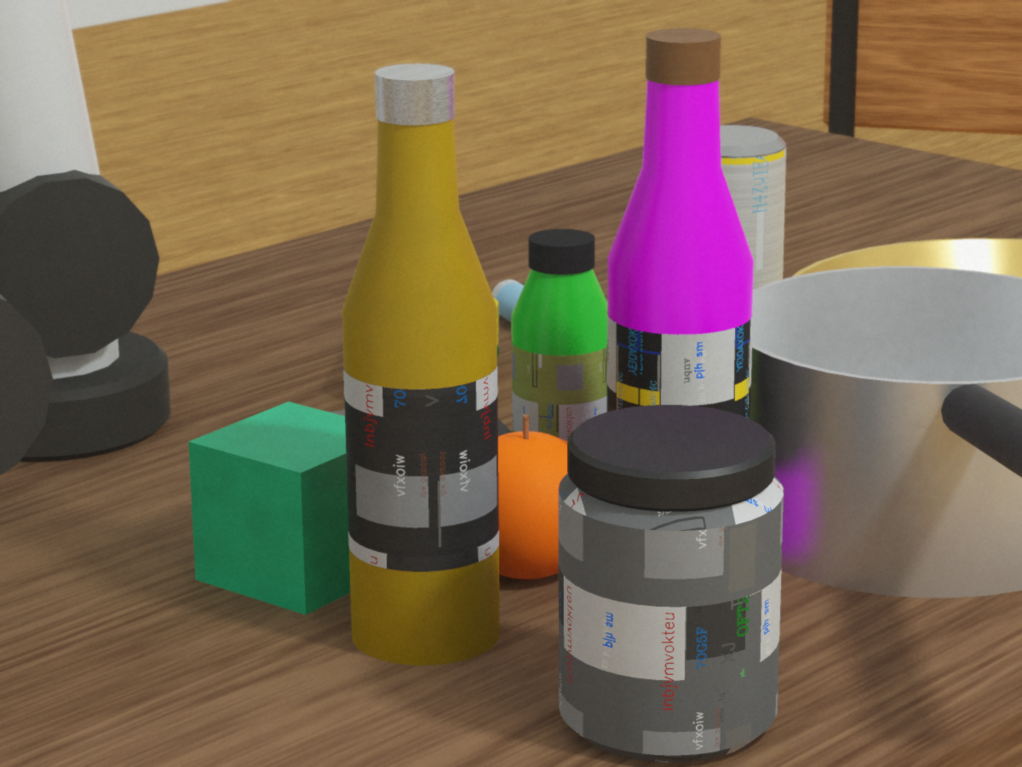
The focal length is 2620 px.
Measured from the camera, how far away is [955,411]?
1039 millimetres

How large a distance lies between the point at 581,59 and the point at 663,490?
16.980ft

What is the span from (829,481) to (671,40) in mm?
196

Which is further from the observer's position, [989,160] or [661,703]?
[989,160]

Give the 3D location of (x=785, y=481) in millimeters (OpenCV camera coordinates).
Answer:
(116, 41, 1105)

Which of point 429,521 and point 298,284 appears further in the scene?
point 298,284

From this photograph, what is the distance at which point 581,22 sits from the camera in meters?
6.444

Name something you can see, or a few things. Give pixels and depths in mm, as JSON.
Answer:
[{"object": "bottle", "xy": [559, 336], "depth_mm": 1170}, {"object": "cube", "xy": [273, 507], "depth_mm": 1074}]

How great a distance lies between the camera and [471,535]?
3.353ft

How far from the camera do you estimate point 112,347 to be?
1.283 m

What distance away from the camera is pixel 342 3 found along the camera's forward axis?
6.705 metres

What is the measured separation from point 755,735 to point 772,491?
0.298 ft

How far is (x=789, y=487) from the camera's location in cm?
110.3

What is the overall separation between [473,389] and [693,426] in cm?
9.4

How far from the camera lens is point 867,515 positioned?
1.085 m

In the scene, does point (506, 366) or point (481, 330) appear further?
point (506, 366)

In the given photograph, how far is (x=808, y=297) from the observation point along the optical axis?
1208 millimetres

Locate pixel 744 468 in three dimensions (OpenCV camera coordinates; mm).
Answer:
(82, 30, 922)
